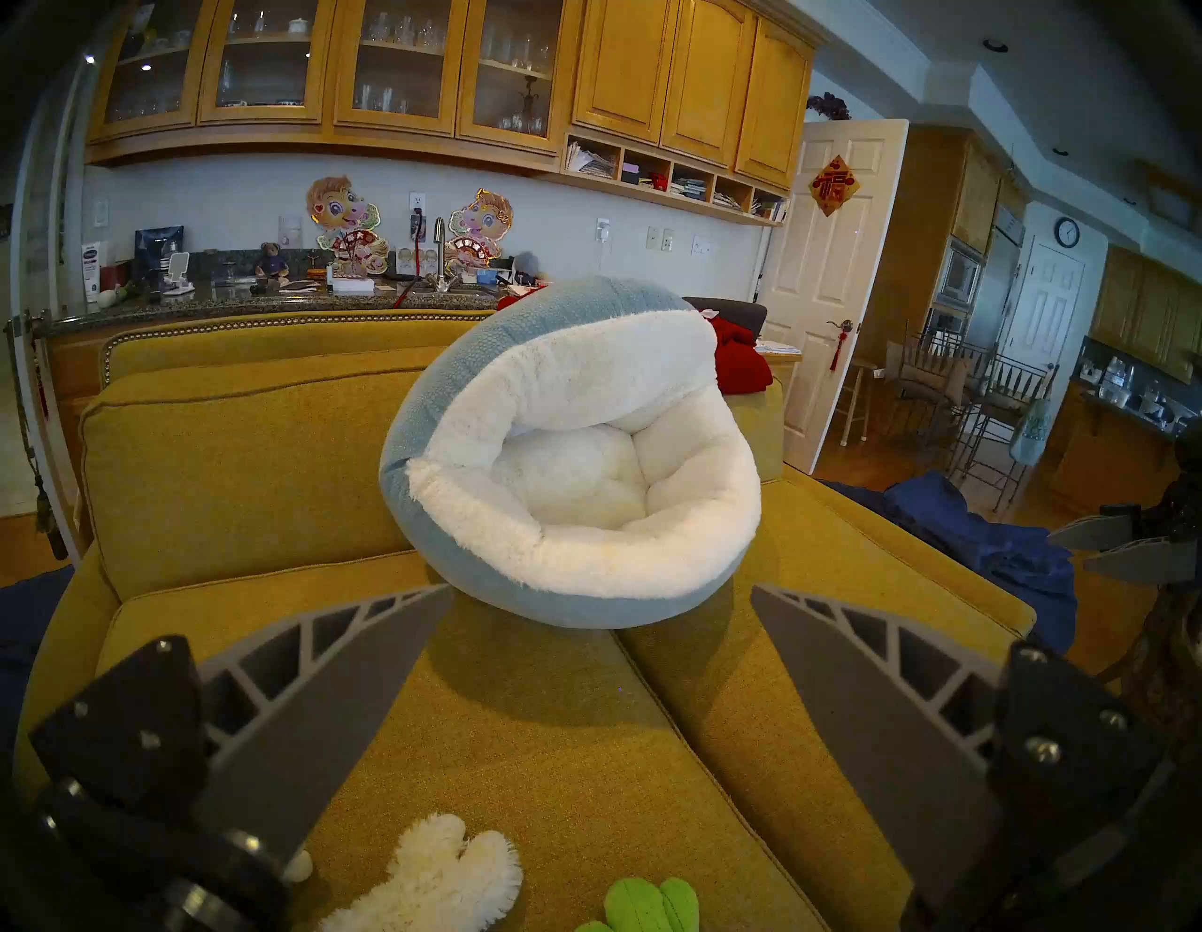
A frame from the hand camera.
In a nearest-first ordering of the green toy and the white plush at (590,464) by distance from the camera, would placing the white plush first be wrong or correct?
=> wrong
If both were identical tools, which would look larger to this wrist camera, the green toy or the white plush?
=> the green toy
